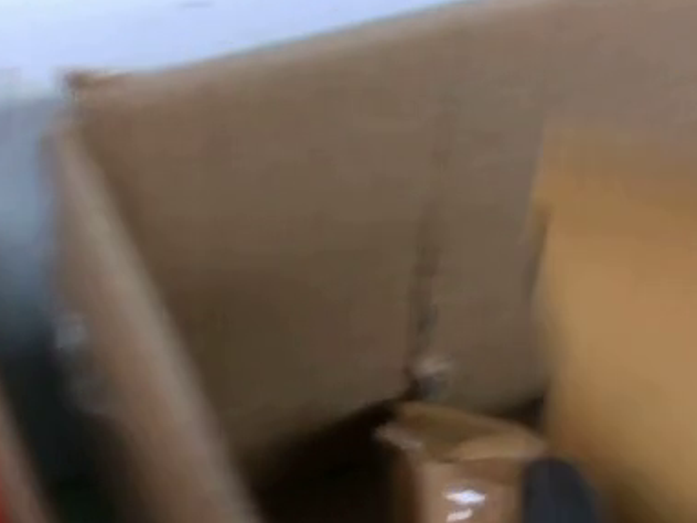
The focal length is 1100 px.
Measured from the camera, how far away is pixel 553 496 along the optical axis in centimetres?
10.1

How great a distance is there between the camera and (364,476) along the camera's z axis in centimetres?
39.6

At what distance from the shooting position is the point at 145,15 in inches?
10.43

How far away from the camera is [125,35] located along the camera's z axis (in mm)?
266

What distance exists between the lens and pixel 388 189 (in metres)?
0.28

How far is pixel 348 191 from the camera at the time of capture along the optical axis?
269 millimetres

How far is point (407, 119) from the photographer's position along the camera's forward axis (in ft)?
0.85
